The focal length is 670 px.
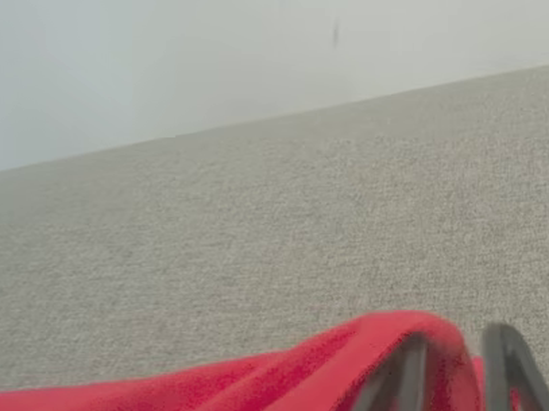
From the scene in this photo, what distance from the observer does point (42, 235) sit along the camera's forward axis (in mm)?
341

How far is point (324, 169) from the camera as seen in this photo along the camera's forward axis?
321 mm

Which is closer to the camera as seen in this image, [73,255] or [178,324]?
[178,324]

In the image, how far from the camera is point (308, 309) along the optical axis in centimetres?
22.4

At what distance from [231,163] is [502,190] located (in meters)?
0.154

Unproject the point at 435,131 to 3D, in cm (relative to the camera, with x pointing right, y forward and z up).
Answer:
(7.5, 32.4, 3.7)

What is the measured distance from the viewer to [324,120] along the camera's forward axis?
38.4cm

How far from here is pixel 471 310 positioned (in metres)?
0.195

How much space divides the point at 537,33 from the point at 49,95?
16.66 inches

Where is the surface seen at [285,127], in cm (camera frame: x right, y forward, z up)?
(0.7, 39.3, 4.3)

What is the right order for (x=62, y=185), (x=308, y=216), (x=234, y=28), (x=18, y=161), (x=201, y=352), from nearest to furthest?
1. (x=201, y=352)
2. (x=308, y=216)
3. (x=62, y=185)
4. (x=234, y=28)
5. (x=18, y=161)

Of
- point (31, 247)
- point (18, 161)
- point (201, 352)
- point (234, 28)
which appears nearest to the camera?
point (201, 352)

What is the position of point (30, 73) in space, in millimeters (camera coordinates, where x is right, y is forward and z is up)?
(-198, 673, 107)

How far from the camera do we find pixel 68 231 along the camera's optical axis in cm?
33.7

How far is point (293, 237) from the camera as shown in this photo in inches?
10.68

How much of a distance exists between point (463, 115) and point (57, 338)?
205mm

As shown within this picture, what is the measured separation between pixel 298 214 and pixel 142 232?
0.071m

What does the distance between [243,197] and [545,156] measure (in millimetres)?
134

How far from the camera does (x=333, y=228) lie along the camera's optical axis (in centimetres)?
26.7

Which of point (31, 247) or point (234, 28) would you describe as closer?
point (31, 247)

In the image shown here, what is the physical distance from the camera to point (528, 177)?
9.94 inches

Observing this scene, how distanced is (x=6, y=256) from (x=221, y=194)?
0.093 metres

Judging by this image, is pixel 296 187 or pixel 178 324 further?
pixel 296 187
